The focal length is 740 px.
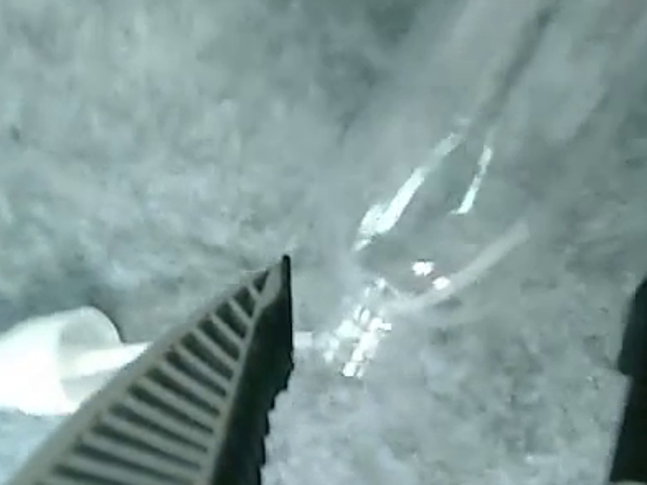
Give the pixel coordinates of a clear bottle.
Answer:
[553, 12]

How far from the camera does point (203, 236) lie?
0.17m

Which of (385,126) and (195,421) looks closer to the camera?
(195,421)

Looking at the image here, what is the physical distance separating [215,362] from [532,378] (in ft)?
0.29

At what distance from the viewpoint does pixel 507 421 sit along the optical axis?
0.17 meters

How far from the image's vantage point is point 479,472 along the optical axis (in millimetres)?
177

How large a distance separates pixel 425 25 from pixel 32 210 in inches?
3.82

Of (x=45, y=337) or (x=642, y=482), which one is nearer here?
(x=642, y=482)

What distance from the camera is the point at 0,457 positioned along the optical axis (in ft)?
0.65

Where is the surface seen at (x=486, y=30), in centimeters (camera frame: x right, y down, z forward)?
(3.2, -4.2, 14.4)

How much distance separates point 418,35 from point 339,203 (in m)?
0.04

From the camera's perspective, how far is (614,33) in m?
0.14

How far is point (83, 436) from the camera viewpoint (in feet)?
0.31

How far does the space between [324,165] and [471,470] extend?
8.0 centimetres

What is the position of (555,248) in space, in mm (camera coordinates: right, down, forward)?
(49, 1, 156)

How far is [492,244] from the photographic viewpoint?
0.519 feet

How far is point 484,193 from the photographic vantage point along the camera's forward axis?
15.5 cm
